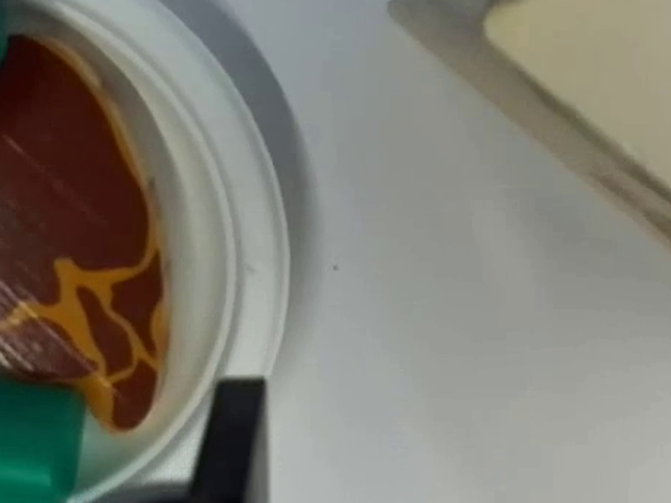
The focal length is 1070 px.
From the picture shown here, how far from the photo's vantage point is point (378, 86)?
10.01 inches

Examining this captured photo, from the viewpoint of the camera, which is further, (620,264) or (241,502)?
(620,264)

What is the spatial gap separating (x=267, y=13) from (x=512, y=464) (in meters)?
0.127

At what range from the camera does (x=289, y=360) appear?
26.4 centimetres

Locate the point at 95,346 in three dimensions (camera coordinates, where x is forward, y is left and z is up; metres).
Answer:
(0.247, 0.055, -0.022)

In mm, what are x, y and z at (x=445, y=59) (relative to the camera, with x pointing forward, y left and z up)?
(250, -26, 44)

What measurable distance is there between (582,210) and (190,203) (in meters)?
0.095

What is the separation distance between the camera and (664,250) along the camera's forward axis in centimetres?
26.3

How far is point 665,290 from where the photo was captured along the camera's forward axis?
0.869 ft

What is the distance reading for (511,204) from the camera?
10.24 inches

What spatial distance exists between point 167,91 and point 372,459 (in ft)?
0.342

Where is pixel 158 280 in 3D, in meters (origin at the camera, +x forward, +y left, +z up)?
(0.246, 0.041, -0.007)

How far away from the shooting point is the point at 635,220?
0.859 ft

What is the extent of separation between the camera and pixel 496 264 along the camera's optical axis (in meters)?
0.263

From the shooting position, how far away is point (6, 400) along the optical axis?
0.242m

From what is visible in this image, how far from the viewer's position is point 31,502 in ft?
0.798

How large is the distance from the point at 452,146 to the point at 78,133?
0.285 ft

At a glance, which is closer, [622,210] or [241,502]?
[241,502]

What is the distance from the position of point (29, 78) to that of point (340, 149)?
72 mm

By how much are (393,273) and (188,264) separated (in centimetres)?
5.0
